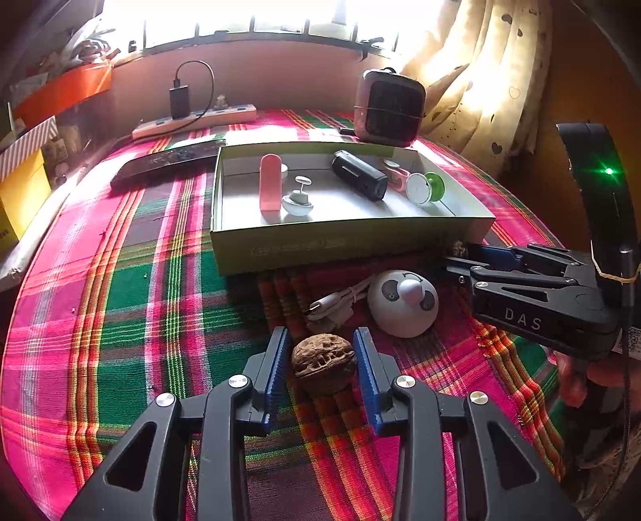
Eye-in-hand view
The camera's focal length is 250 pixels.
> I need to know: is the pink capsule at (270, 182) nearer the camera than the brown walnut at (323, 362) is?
no
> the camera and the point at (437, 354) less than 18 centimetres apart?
yes
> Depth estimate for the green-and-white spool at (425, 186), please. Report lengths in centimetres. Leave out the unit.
22.2
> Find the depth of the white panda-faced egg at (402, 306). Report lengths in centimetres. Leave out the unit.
13.3
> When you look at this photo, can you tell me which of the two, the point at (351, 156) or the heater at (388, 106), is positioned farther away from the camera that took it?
heater at (388, 106)
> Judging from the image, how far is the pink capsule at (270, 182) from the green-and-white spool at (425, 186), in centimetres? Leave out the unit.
15.0
